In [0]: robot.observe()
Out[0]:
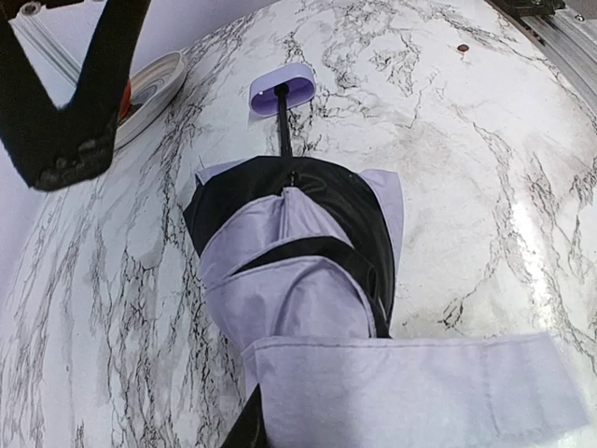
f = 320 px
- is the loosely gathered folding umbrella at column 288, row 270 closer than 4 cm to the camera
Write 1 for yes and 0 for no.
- 0
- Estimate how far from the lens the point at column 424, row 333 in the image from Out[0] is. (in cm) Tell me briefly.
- Maybe 12.4 cm.
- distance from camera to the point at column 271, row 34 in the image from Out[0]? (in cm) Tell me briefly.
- Approximately 33.5 cm.
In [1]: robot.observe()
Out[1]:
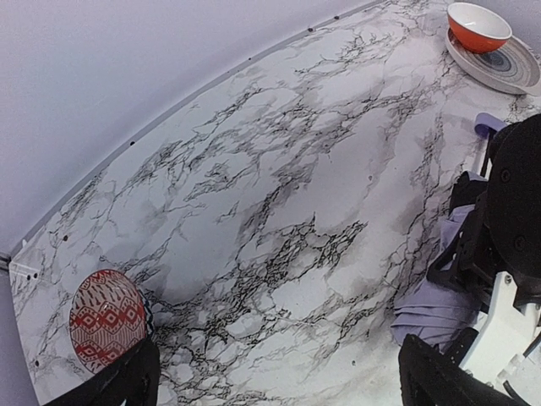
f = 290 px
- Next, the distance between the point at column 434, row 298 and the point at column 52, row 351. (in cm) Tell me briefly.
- I'd say 49.4 cm.
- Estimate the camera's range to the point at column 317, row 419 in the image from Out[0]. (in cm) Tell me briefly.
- The point at column 317, row 419 in the image from Out[0] sits about 6.0 cm away.
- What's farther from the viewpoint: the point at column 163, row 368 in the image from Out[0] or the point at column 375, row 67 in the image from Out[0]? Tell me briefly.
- Probably the point at column 375, row 67 in the image from Out[0].
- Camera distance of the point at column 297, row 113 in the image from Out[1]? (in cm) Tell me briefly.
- The depth is 37.3 cm.
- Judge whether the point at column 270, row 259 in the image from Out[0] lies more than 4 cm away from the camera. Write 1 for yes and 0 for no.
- 1
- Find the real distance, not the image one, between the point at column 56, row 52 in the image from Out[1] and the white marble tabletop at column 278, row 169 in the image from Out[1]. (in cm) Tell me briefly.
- Approximately 35.4 cm.
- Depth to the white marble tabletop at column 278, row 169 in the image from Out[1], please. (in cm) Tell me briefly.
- I'd say 34.2 cm.
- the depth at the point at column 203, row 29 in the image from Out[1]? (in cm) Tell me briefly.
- Around 38.0 cm.
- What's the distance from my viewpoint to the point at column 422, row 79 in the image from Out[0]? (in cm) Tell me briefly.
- 19.7 cm from the camera.
